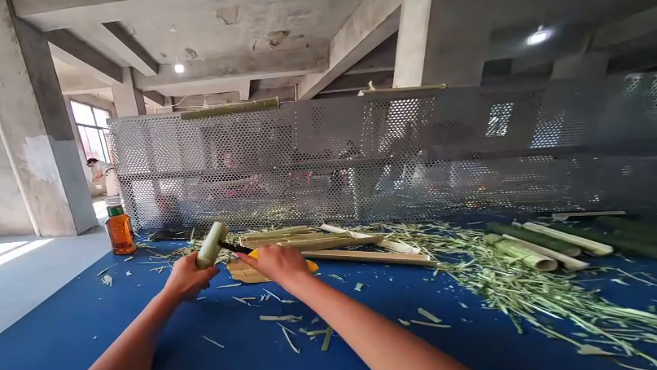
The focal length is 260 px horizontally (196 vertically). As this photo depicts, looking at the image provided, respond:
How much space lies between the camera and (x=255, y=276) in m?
0.49

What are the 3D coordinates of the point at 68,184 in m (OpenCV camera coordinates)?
(-3.367, -0.066, 2.516)

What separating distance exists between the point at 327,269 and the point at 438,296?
18.2 cm

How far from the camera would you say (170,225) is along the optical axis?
77.9 cm

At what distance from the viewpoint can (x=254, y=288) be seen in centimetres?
45.6

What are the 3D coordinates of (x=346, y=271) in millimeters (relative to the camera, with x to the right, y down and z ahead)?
(36, 240, 583)

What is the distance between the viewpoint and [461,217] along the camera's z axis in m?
1.13

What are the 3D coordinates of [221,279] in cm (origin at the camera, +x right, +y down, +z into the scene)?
(-20.0, 25.1, 46.8)

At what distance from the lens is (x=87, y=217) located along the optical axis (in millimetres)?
2890

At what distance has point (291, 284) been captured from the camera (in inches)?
15.25

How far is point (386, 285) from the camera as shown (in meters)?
0.55

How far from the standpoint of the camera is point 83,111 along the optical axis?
5.67 meters

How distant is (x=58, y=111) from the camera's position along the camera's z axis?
225.3 cm
